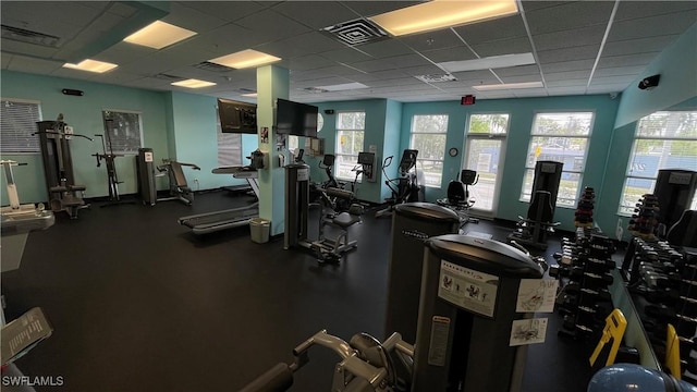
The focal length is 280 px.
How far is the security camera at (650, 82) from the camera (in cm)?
321.1
